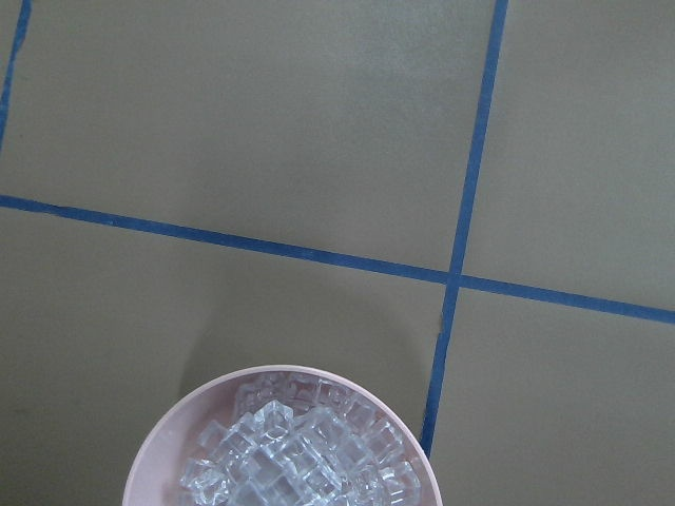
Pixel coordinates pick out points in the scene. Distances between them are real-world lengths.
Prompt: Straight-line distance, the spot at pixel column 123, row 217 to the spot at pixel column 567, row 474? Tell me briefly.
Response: Close to 41.9 cm.

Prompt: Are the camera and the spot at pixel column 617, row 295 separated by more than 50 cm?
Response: No.

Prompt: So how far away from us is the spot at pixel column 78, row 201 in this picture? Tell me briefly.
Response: 41.4 cm.

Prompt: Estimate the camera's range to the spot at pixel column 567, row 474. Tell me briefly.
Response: It's about 38.7 cm away.

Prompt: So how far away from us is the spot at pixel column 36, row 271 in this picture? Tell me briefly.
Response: Estimated at 41.4 cm.

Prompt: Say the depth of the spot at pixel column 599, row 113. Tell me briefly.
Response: Approximately 39.6 cm.

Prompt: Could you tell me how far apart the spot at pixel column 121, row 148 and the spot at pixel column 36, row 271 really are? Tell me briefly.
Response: Straight line: 12.8 cm.

